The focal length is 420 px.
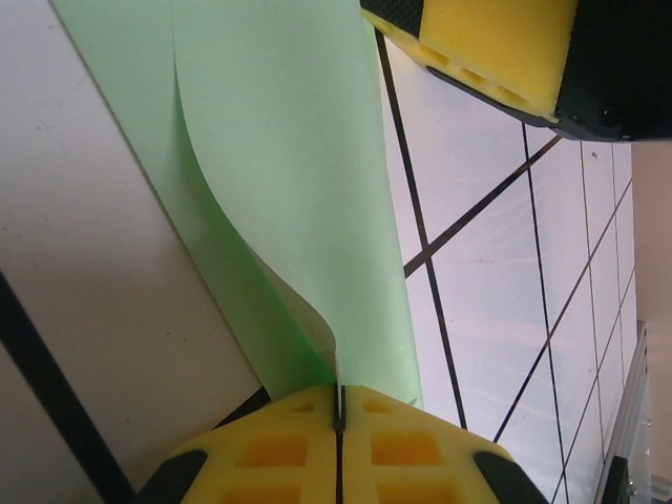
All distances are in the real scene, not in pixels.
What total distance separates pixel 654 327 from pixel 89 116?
0.660 metres

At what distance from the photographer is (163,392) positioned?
7.1 centimetres

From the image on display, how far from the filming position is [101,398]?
6.4cm

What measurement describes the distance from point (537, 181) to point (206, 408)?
0.192 meters

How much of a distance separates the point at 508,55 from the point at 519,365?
0.485 ft

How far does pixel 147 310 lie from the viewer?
0.069m

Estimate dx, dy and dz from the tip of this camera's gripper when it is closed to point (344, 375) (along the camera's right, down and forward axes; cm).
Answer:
(0.1, -0.5, 0.6)

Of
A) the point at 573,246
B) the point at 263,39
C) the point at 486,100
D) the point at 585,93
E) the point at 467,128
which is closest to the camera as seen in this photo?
the point at 263,39

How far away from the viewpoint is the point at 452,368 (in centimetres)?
14.8

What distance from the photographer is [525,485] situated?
5.5 centimetres

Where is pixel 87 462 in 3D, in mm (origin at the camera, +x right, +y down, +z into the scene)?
(-38, 32, 63)

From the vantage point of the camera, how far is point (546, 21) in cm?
9.8

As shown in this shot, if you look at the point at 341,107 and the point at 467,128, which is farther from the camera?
the point at 467,128

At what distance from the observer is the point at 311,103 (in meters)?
0.090

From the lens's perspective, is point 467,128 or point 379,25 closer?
point 379,25

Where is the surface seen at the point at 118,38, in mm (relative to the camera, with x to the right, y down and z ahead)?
(-33, -34, 64)

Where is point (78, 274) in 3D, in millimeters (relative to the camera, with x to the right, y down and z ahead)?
(-38, 3, 61)

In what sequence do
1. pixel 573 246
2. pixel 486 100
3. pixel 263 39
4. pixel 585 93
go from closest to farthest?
pixel 263 39
pixel 585 93
pixel 486 100
pixel 573 246

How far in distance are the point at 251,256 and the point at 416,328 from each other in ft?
0.222

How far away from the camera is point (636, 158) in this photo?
0.453 metres

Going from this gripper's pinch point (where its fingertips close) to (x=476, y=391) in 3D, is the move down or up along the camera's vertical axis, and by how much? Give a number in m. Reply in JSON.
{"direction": "down", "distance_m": 0.020}

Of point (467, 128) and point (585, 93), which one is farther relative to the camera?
point (467, 128)

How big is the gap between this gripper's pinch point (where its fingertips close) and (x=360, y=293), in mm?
27

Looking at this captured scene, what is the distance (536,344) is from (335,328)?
160 millimetres

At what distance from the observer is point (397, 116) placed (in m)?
0.118

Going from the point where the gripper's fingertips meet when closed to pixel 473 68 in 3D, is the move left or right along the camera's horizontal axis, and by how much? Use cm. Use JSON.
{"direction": "right", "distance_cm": 3.3}

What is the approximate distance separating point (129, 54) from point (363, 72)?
0.056m
